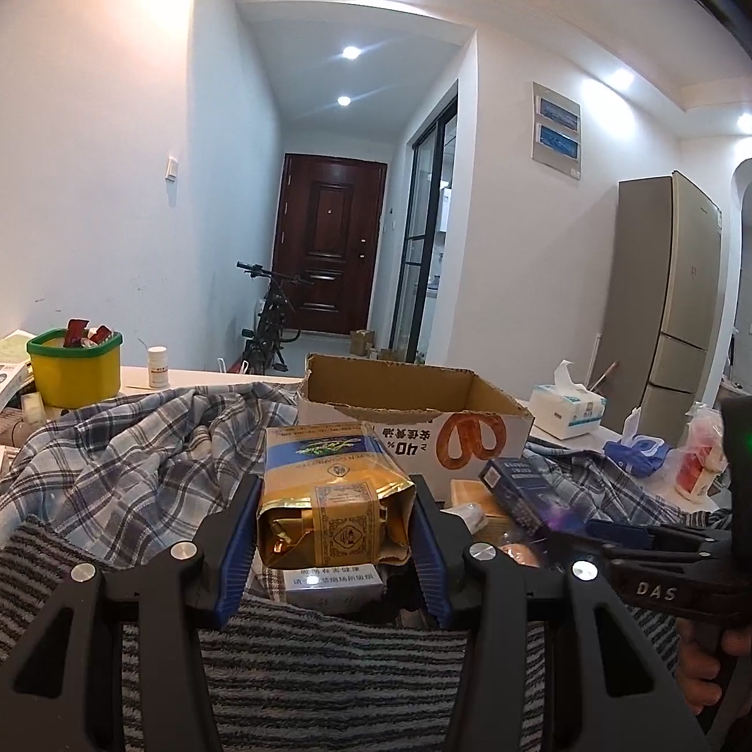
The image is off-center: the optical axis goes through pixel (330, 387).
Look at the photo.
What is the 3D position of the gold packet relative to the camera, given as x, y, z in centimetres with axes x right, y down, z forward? (0.0, 3.1, 9.9)
